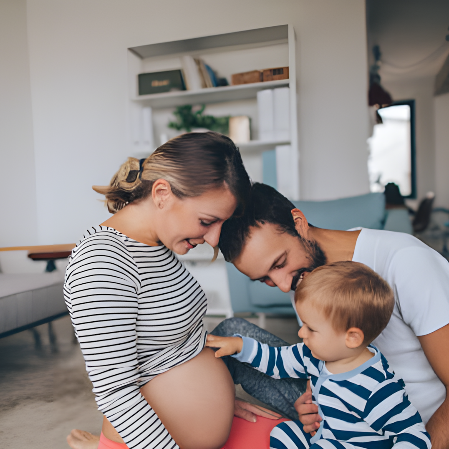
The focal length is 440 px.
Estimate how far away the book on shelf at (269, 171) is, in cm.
322.9
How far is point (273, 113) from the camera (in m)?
3.141
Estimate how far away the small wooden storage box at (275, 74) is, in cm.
316.0
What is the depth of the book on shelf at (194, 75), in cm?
332.2
